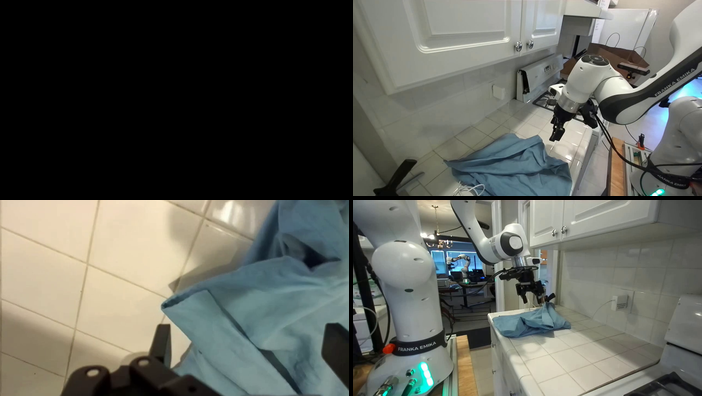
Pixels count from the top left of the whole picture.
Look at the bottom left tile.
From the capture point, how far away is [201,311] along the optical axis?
0.916 feet

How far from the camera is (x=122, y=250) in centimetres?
33.9

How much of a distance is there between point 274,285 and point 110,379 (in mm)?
188

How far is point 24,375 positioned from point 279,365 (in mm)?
417

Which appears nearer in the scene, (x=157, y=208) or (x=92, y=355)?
(x=157, y=208)

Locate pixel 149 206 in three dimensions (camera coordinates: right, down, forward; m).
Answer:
(-0.026, -0.097, 0.305)

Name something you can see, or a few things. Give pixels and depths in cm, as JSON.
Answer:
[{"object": "pillowcase", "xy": [286, 300], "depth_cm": 26.8}]

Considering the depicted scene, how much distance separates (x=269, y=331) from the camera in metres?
0.286

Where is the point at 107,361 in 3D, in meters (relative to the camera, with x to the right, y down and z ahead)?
(-0.101, 0.097, 0.441)

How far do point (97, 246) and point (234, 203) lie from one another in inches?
6.51

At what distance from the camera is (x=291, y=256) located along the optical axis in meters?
0.255

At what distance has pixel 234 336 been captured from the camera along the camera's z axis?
0.943 feet

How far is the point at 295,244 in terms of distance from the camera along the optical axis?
0.248 meters

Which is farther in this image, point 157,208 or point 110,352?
point 110,352

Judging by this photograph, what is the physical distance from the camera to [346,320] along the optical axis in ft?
0.946

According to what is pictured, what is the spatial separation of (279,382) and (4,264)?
386mm

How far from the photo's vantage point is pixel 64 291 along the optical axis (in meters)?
0.389

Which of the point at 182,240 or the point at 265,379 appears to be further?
the point at 265,379
